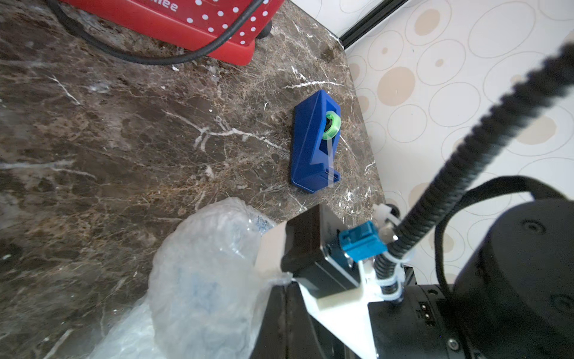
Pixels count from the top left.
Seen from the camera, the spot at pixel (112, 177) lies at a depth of 0.178 meters.
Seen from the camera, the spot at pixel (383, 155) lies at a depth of 0.661 meters.
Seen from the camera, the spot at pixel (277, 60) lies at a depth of 0.384 meters.
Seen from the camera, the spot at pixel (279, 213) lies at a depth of 0.302 meters.
